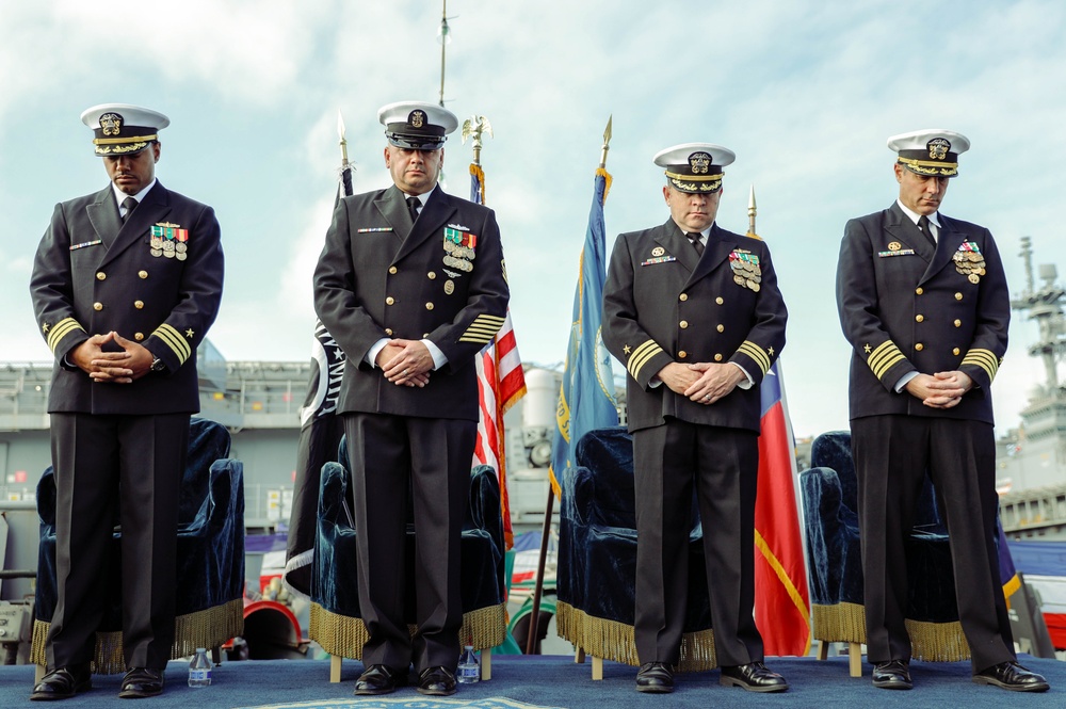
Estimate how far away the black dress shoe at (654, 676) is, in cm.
313.5
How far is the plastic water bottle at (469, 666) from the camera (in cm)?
340.4
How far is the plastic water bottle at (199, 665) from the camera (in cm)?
332.6
